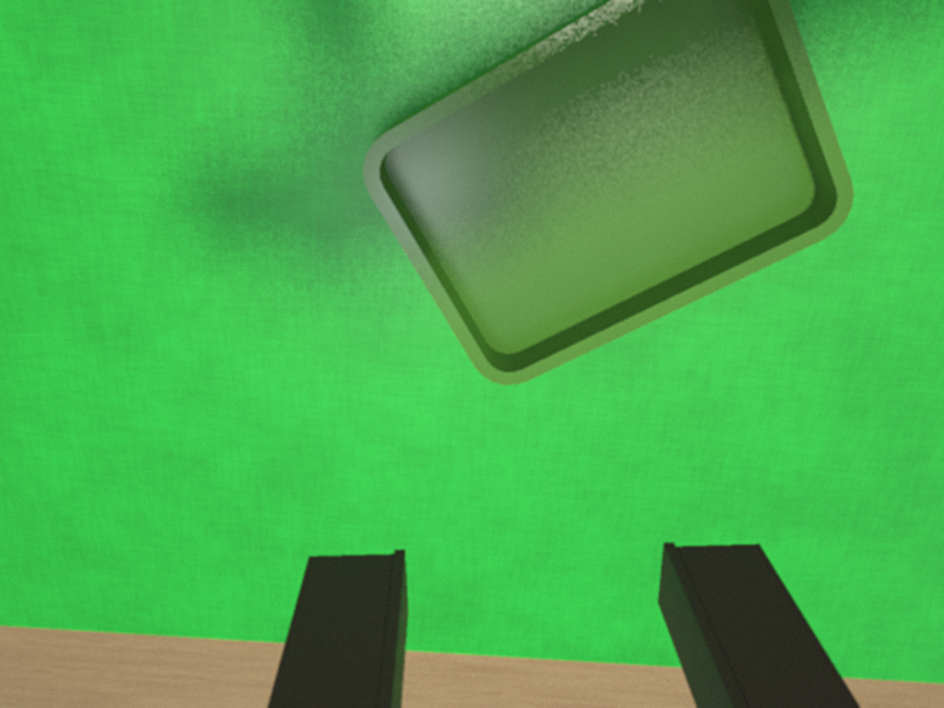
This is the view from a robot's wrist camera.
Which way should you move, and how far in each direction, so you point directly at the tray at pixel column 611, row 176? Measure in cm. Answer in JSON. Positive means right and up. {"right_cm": 6.8, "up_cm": 0.8}
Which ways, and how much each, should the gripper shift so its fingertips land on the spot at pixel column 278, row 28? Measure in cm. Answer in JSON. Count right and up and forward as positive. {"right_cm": -9.0, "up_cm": 7.5, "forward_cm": 30.0}
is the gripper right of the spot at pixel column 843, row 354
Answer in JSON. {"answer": false}
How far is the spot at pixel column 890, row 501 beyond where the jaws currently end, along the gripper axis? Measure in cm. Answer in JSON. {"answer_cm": 29.4}
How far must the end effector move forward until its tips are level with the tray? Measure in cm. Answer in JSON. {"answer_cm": 29.2}
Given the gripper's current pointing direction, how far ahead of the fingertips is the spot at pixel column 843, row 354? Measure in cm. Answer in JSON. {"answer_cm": 29.3}
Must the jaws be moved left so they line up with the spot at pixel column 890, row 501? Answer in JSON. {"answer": false}
